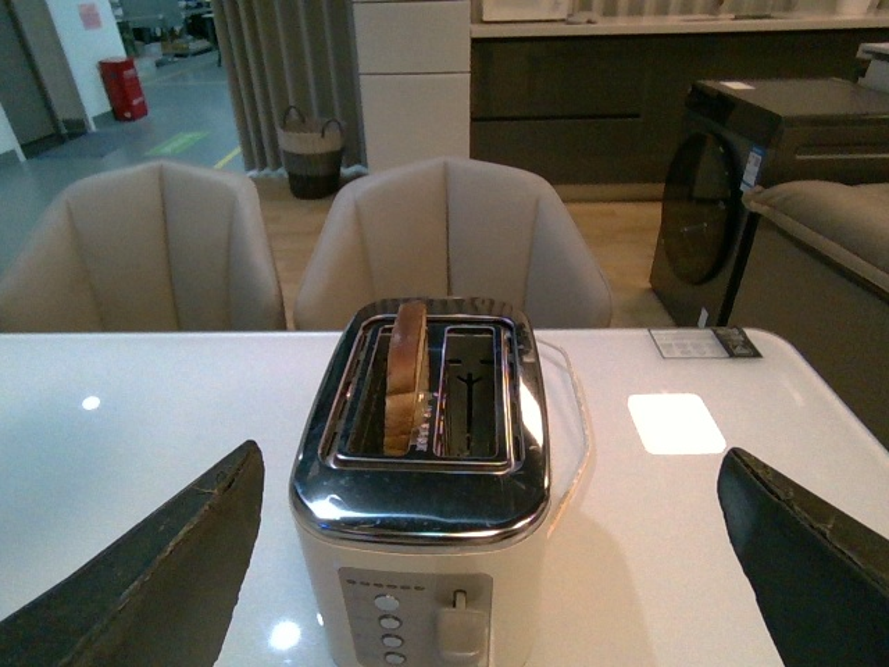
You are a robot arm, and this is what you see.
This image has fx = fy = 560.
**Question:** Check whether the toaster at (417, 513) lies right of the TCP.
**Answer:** No.

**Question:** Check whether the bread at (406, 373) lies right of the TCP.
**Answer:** No.

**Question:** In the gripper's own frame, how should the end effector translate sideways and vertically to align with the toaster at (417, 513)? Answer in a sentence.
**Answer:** In gripper coordinates, pointing the fingers straight at the toaster at (417, 513) calls for a shift of 23 millimeters left and 153 millimeters down.

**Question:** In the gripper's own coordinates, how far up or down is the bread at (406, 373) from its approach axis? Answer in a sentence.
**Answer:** The TCP, moving up or down in the gripper's own frame to center on the bread at (406, 373), needs to go 121 millimeters down.

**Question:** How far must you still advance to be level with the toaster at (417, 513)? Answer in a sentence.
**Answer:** The along-axis distance from the fingertips to the toaster at (417, 513) works out to 128 millimeters.

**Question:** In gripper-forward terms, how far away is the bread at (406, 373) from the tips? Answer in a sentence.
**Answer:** The forward offset of the bread at (406, 373) from the gripper's fingertips along the gripper's pointing direction is 212 millimeters.

